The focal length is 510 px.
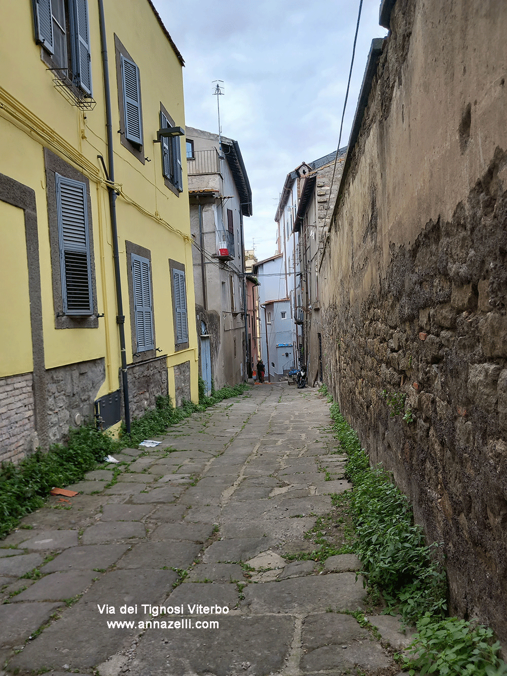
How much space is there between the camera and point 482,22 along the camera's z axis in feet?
5.44

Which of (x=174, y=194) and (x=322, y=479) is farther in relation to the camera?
(x=174, y=194)

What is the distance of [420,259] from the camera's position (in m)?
2.65

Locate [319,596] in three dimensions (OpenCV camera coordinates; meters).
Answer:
(0.35, 1.36, 2.68)

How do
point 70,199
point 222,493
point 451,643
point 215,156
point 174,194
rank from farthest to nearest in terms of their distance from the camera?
point 215,156, point 174,194, point 70,199, point 222,493, point 451,643

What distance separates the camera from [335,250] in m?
8.34

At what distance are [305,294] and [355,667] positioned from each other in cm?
2009

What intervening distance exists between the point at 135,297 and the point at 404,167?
553 centimetres

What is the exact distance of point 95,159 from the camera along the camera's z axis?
648 centimetres

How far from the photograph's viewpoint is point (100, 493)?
470 centimetres

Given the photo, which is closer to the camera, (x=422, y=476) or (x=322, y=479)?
(x=422, y=476)

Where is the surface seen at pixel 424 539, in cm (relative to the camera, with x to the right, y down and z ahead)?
(90, 106, 268)

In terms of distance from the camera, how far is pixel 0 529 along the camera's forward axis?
11.7ft

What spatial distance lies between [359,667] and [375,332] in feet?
9.09

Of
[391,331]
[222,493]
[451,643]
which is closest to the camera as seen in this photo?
[451,643]

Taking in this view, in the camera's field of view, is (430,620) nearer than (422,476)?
Yes

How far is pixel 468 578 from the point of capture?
6.68ft

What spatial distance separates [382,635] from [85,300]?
4734 millimetres

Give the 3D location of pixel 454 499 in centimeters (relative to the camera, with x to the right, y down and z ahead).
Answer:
(87, 70, 221)

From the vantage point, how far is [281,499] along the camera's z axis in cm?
443

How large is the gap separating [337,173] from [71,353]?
12.1 m

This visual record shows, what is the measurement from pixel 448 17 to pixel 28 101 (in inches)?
163

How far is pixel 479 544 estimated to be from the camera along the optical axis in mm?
1917
